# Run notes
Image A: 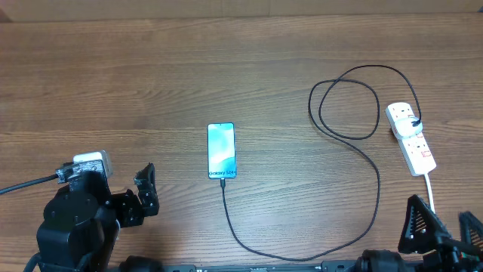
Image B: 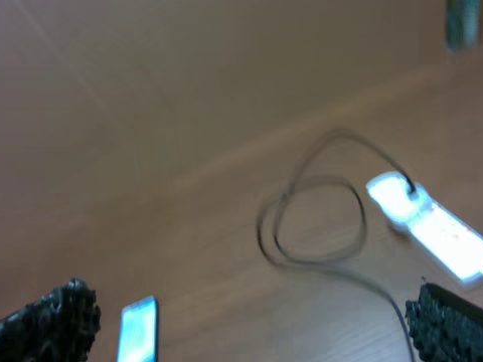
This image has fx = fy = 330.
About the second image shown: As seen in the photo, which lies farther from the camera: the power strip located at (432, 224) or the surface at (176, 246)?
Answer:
The surface at (176, 246).
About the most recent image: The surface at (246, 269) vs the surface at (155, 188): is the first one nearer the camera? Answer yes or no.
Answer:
Yes.
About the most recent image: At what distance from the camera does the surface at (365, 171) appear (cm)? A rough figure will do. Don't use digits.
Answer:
Sixty-three centimetres.
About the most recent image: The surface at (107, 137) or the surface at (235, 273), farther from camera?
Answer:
The surface at (107, 137).
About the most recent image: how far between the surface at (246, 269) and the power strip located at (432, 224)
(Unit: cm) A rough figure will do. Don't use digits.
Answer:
Thirty-two centimetres.
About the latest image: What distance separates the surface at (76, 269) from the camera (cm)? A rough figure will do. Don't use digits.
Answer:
Eighty centimetres.
